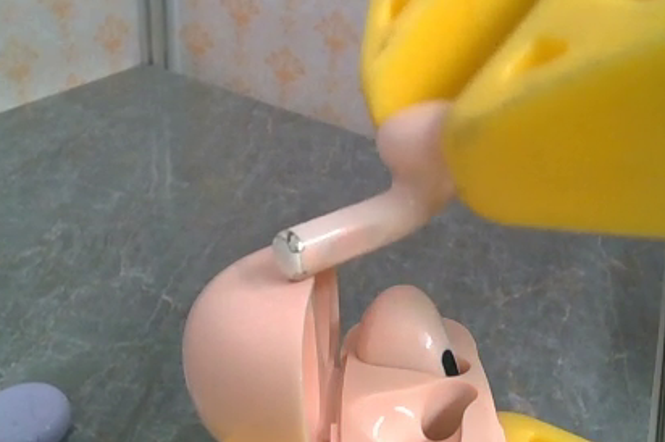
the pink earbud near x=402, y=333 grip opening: 0.012 metres.
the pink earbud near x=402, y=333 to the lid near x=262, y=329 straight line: 0.026 metres.
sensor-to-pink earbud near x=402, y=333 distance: 0.088 metres.
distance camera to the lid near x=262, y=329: 0.067 metres.
